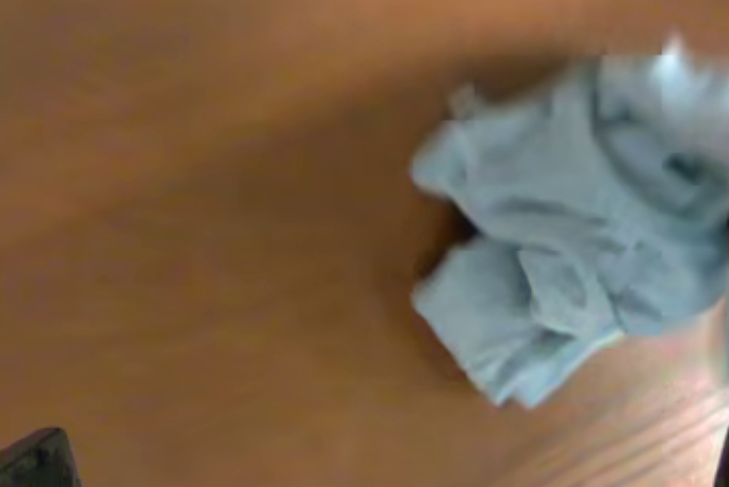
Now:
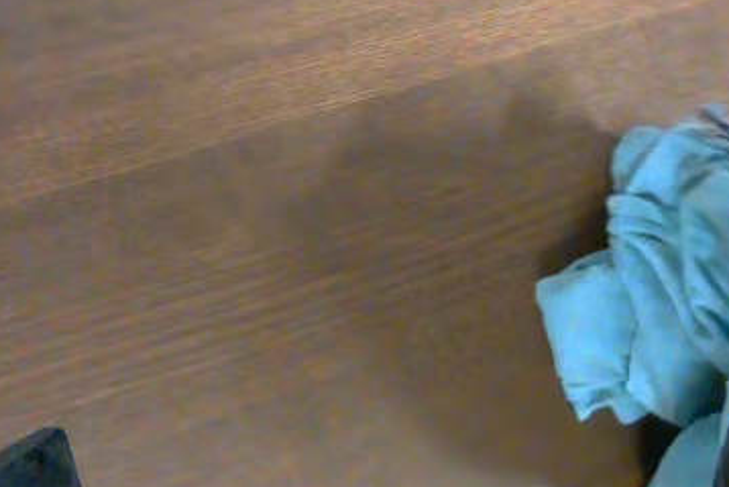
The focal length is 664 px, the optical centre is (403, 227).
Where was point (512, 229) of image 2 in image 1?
[380, 255]
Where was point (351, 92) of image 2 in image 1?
[214, 146]
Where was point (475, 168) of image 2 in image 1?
[340, 202]
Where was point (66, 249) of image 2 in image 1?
out of view
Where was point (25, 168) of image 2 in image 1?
out of view
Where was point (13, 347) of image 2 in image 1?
out of view
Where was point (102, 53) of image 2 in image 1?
out of view
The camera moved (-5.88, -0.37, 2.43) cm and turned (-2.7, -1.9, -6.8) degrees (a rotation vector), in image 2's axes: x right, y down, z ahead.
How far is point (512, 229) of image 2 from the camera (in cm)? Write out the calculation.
Same point in image 1: (380, 255)
Lens distortion: small
Corrected for the turn = (380, 255) rotated by (2.7, 1.9, 6.8) degrees = (401, 222)
Shift in x = 401 − 512 = -111 px
Pixels from centre = 401 − 403 = -2 px
Depth = (focal length × move right − pixels from centre × move ahead) / shift = (664 × (-5.88) − (-2) × 2.43) / (-111) = (-3904.32 − (-4.86)) / (-111) = -3899.46 / (-111) = 35.1 cm
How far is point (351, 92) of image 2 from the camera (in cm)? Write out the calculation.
Same point in image 1: (214, 146)
Lens distortion: small
Corrected for the turn = (214, 146) rotated by (2.7, 1.9, 6.8) degrees = (249, 94)
Shift in x = 249 − 351 = -102 px
Pixels from centre = 249 − 403 = -154 px
Depth = (focal length × move right − pixels from centre × move ahead) / shift = (664 × (-5.88) − (-154) × 2.43) / (-102) = (-3904.32 − (-374.22)) / (-102) = -3530.1 / (-102) = 34.6 cm
